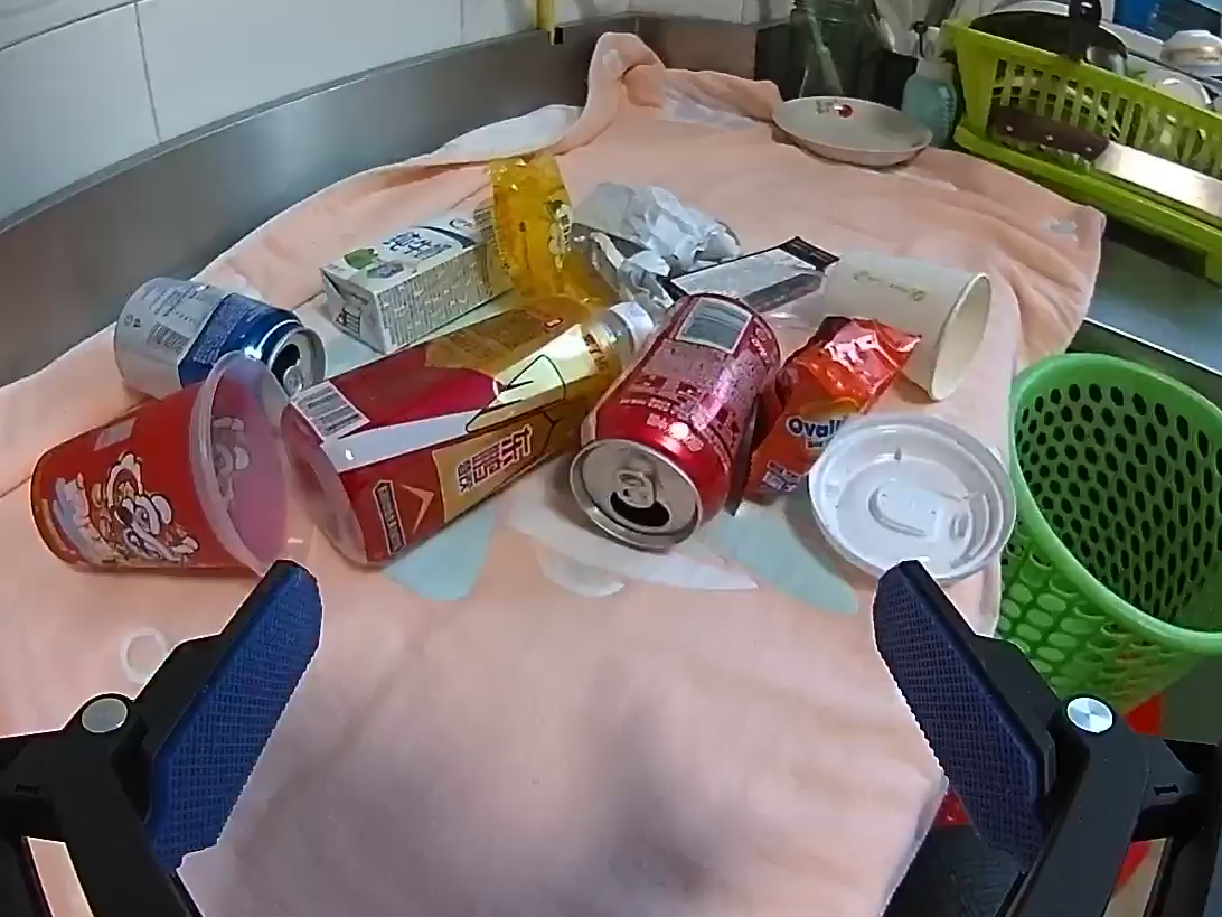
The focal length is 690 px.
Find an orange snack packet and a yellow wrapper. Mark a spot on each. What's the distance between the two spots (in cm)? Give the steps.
Orange snack packet: pixel (829, 390), depth ≈ 25.0 cm
Yellow wrapper: pixel (529, 220), depth ≈ 37.1 cm
Offset across the image ≈ 15.3 cm
Depth offset = 37.1 − 25.0 = 12.1 cm
Straight-line distance = √(offset across the image² + depth offset²) = √(15.3² + 12.1²) = 19.5 cm
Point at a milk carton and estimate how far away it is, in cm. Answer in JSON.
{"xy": [411, 286], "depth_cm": 38.0}
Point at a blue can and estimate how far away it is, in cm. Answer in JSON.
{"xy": [201, 343], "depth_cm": 29.8}
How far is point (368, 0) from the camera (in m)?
0.506
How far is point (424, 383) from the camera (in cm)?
26.4
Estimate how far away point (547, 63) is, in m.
0.706
